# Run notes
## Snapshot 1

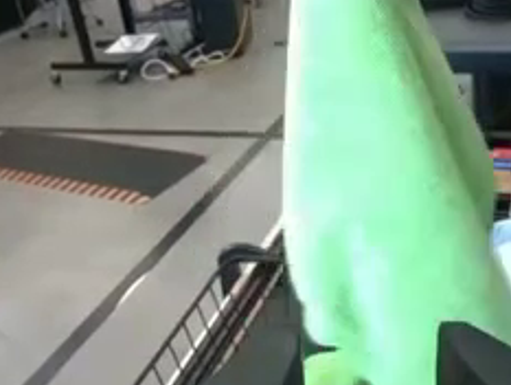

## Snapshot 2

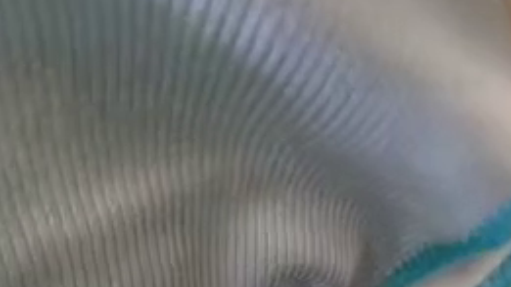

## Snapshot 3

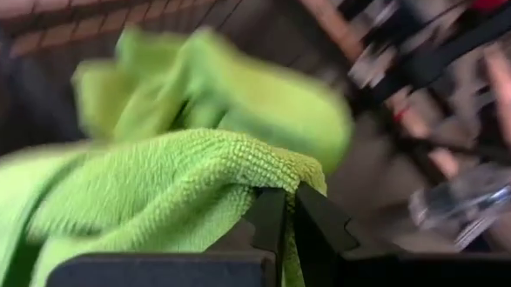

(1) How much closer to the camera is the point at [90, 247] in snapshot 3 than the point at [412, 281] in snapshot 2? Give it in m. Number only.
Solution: 0.03
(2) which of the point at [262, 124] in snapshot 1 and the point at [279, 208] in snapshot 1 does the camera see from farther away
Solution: point at [262, 124] in snapshot 1
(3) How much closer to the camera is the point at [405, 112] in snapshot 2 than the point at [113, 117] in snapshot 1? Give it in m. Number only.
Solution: 4.13
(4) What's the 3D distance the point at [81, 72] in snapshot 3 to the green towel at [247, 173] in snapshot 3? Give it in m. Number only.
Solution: 0.25
